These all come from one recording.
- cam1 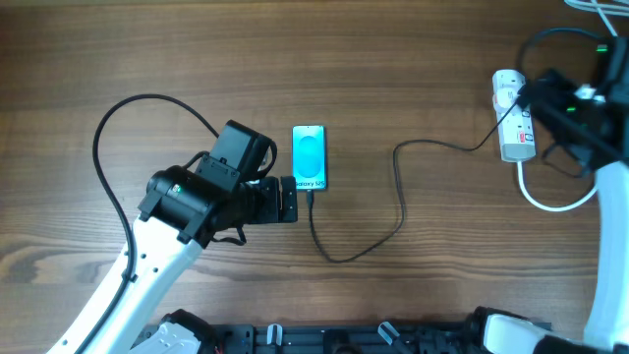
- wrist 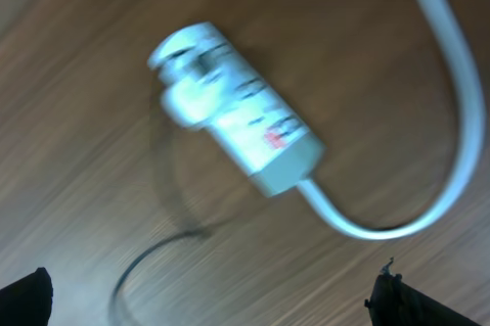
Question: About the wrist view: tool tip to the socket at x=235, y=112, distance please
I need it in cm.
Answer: 26.0

